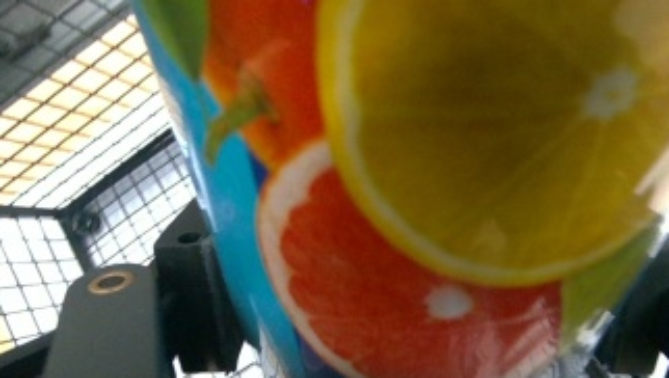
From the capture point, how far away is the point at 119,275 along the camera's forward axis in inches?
3.04

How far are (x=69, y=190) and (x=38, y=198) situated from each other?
15 millimetres

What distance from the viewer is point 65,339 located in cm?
6.4

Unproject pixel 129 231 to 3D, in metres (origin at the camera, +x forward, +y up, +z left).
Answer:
(0.264, -0.024, 0.115)

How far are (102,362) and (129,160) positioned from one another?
0.732 feet

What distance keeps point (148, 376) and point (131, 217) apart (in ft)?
0.743

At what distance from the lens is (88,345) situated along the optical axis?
0.205ft

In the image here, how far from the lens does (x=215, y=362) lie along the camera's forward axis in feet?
0.289

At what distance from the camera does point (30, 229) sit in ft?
0.849

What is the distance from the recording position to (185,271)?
0.081 metres

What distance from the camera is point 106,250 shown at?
0.267 meters

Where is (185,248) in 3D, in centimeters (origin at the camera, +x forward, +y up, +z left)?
(8.0, -1.0, 2.5)

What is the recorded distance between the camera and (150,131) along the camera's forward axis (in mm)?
256

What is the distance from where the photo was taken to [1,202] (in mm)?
249

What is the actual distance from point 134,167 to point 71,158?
3.0cm

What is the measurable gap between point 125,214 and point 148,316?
8.58 inches

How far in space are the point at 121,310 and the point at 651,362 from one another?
3.67 inches

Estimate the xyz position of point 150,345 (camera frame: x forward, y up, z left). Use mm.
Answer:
(62, -21, 25)
